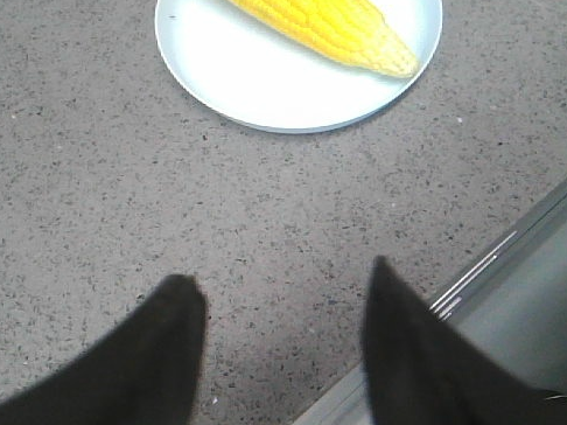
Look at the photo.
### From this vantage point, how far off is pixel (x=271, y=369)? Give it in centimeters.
around 29.0 cm

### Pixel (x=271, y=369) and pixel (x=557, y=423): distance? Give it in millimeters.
around 227 mm

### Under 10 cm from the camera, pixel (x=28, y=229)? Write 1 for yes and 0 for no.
0

